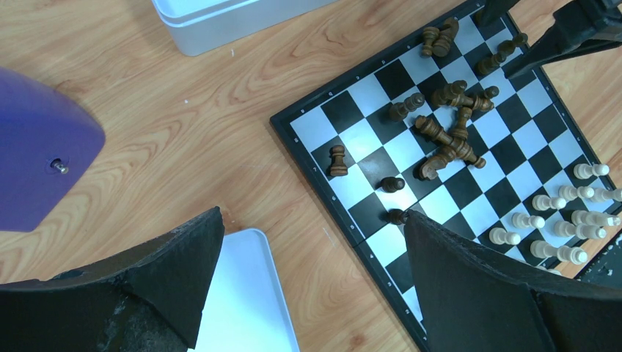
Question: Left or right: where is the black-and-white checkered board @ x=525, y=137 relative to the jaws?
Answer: right

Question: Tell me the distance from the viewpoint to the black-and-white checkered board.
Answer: It's about 330 mm away.

